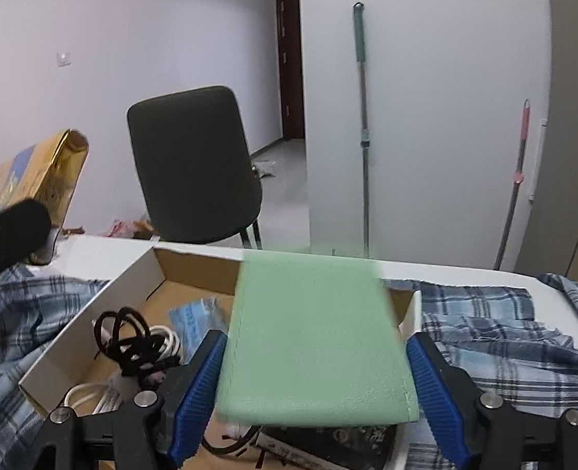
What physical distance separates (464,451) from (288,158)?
11.607 feet

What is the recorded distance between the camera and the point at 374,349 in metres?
0.111

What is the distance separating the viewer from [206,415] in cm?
8.7

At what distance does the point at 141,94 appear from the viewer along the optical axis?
1.896m

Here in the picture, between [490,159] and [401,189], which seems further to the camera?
[401,189]

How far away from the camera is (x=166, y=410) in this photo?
72mm

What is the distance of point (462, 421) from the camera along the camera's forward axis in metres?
0.062

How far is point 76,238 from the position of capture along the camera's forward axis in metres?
0.447

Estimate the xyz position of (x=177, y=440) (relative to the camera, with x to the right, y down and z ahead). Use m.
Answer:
(-0.030, 0.051, 0.065)

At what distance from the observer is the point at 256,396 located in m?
0.099

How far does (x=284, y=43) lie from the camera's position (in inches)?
139.31

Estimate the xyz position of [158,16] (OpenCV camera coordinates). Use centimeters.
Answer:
(-99.2, -161.4, 180.0)

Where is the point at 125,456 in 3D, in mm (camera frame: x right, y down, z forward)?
(-38, 49, 52)

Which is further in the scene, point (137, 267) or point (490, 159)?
point (490, 159)

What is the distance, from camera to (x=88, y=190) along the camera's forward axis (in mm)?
1634

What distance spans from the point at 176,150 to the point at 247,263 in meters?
0.884

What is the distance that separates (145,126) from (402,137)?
2.992 feet

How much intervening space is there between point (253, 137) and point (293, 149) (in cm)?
55.6

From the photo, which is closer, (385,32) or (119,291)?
(119,291)

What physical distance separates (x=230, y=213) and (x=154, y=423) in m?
1.067

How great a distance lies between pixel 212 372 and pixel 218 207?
3.314 feet

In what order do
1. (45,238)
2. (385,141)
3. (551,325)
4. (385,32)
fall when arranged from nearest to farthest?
(45,238)
(551,325)
(385,32)
(385,141)

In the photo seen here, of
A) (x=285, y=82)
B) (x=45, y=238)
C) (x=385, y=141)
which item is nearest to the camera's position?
(x=45, y=238)
